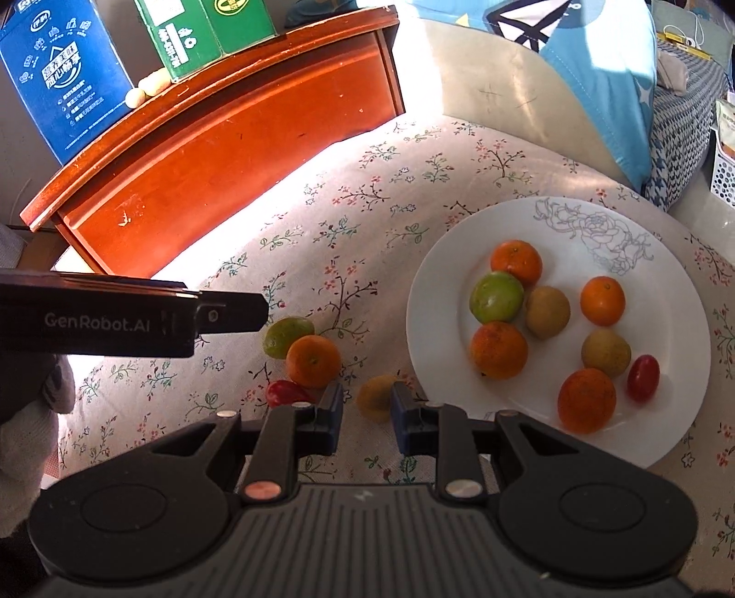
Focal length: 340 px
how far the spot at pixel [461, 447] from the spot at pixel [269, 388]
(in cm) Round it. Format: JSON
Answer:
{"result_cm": 15}
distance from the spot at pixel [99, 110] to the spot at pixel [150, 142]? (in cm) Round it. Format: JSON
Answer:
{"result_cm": 13}
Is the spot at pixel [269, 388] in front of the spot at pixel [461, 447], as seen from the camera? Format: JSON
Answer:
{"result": false}
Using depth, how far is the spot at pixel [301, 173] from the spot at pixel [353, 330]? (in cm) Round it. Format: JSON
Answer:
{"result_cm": 24}
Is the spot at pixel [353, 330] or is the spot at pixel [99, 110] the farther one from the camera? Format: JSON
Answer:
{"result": "spot at pixel [99, 110]"}
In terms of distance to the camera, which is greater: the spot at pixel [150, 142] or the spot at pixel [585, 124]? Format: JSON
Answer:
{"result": "spot at pixel [150, 142]"}
